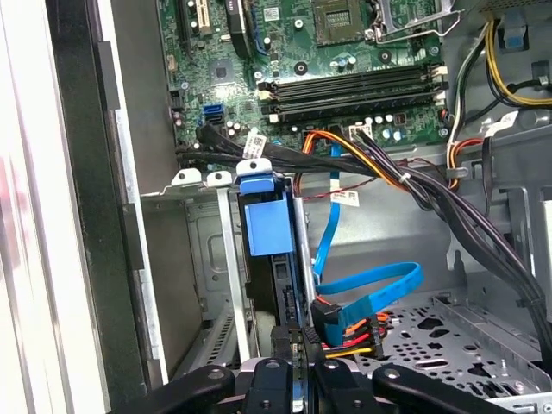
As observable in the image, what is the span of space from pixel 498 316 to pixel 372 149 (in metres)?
0.172

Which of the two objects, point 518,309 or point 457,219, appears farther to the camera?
point 518,309

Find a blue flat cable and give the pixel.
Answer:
(385, 296)

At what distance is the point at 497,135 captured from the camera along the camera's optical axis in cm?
23.6

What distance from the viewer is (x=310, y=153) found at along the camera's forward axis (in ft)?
0.892

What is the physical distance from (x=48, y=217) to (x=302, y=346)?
313 millimetres

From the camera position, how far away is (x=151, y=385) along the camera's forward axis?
16.5cm

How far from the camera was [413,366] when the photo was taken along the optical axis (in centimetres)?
22.1

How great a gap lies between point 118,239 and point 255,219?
6.5 centimetres

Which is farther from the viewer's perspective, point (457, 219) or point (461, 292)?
point (461, 292)

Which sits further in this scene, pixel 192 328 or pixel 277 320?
pixel 192 328

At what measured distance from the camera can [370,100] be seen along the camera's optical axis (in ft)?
0.959

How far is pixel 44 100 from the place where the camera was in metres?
0.334

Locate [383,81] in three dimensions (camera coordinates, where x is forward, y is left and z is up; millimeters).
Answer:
(299, -96, 113)

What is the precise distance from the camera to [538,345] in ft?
0.741

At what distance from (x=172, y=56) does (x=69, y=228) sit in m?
0.195

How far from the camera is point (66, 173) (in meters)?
0.336

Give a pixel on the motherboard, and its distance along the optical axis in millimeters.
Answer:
(345, 52), 305 millimeters

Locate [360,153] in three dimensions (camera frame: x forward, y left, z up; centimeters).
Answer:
(25.7, -6.5, 4.3)

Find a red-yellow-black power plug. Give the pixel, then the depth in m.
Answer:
(354,332), 0.178 m

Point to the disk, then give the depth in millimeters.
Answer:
[263,229], 172 millimeters
